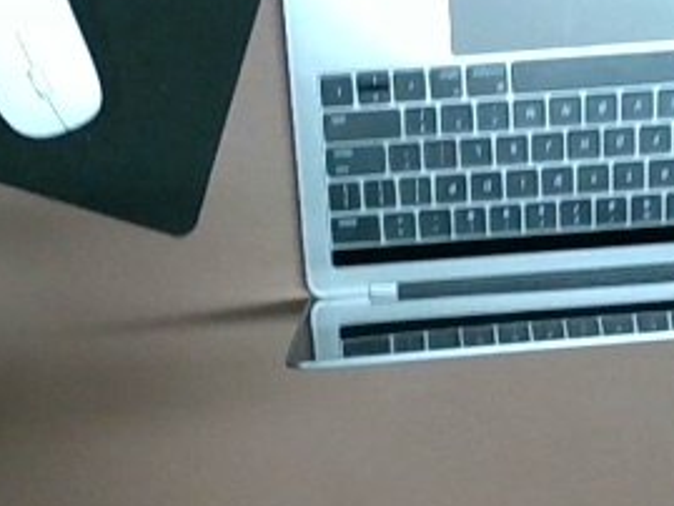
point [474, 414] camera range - 552 mm
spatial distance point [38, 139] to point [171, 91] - 76 mm
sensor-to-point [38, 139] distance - 512 mm
